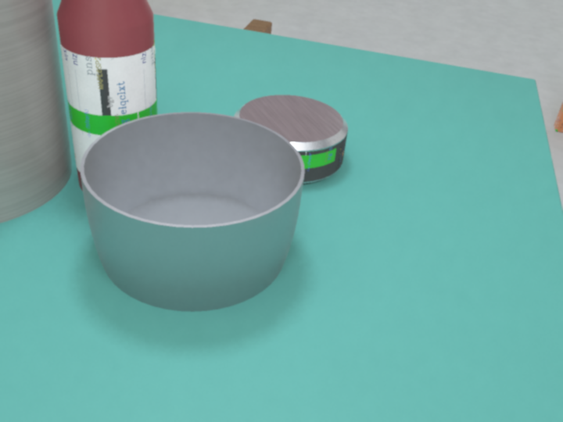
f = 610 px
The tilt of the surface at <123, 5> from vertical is 24°.
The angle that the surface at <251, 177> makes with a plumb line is 6°.
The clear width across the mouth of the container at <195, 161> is 12 cm.
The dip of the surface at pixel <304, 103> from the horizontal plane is 0°.
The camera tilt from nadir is 55°.
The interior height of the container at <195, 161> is 6 cm.
